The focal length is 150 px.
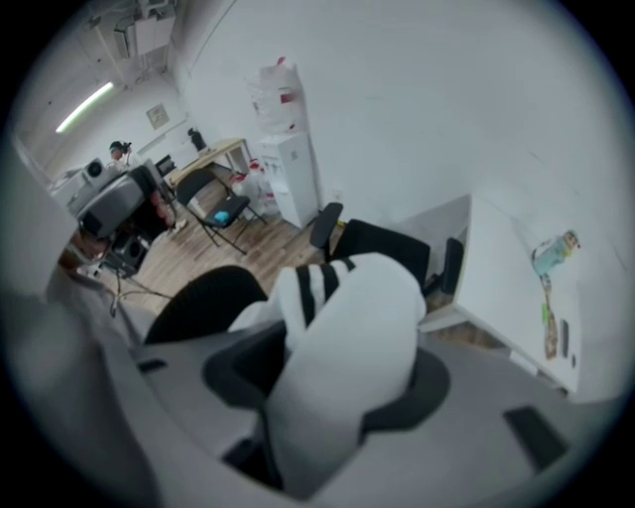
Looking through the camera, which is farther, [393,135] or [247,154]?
[247,154]

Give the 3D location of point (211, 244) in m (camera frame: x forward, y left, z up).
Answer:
(1.492, 1.270, 0.068)

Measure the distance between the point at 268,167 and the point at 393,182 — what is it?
0.92 m

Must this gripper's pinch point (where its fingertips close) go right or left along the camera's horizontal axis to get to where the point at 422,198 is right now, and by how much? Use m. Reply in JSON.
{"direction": "right", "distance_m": 0.585}

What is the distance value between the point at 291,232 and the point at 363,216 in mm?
716

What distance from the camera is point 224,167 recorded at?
2.65 meters

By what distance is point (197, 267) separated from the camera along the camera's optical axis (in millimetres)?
1330

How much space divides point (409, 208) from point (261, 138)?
1.57 m

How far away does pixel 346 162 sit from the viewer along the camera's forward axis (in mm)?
914

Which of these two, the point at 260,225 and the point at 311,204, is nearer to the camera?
the point at 311,204

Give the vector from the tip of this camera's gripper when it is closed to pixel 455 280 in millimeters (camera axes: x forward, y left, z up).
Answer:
(318, -490, -55)

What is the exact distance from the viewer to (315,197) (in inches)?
53.63

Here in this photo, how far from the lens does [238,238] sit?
149.9 centimetres

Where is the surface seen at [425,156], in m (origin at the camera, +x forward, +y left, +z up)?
(0.570, -0.505, 0.461)

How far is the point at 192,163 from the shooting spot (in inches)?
51.87

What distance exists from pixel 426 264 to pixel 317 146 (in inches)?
41.38

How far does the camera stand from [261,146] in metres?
0.92

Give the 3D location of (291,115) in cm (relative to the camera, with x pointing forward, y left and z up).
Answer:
(77.5, 20.3, 89.3)

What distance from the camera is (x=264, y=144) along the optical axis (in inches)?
34.56

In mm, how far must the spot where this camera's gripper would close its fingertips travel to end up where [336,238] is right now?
1306

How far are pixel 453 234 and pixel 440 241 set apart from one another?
0.11 meters

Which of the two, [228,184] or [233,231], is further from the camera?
[228,184]

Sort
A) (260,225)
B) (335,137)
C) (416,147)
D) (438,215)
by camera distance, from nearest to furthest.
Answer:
(416,147)
(438,215)
(335,137)
(260,225)

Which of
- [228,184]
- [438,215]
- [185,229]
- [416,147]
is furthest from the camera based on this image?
[228,184]

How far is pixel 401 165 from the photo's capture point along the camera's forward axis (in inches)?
27.20

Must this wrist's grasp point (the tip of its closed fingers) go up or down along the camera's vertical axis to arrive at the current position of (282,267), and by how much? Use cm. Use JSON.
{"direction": "down", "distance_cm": 9.3}

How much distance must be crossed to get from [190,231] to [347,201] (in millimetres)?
2105
